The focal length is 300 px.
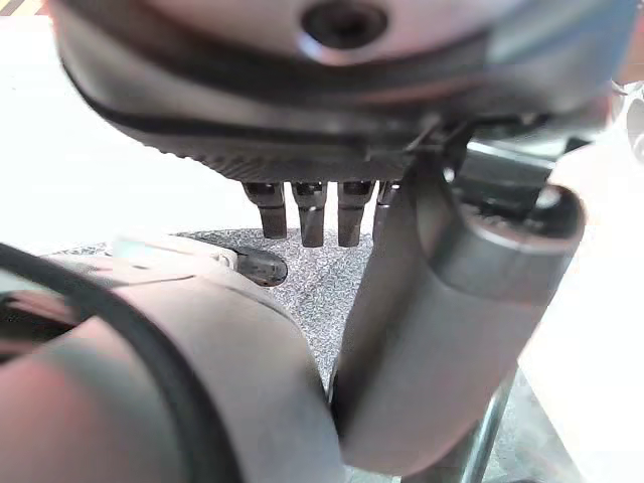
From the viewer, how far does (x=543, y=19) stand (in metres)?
0.04

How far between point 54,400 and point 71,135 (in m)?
0.68

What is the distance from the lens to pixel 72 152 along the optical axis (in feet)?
1.74

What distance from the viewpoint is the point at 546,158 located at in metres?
0.05

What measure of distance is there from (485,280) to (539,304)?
0.01 meters

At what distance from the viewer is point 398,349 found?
6.6 cm

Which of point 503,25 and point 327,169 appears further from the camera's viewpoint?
point 327,169

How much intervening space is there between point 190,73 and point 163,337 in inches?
2.16

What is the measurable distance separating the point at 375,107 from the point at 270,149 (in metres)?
0.02

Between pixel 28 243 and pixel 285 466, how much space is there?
0.69 metres

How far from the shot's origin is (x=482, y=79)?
0.153 feet

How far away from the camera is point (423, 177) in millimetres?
62

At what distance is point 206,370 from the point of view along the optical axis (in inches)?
2.57

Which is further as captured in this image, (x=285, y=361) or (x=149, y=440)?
(x=285, y=361)

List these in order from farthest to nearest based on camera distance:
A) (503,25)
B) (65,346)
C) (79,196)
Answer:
(79,196) > (65,346) > (503,25)

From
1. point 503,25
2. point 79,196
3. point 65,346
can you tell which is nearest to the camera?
point 503,25

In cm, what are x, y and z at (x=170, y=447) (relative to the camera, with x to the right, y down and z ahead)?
(-2.9, 3.3, 5.2)

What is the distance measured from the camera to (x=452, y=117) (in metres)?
0.05

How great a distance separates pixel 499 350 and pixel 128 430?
6.9 centimetres

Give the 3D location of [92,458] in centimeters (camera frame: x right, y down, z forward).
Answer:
(-3.9, 3.3, 4.8)

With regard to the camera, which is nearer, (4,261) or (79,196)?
(4,261)

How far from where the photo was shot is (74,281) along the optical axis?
0.262 ft

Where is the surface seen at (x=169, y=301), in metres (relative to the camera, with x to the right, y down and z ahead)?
(-0.046, 0.013, 0.084)
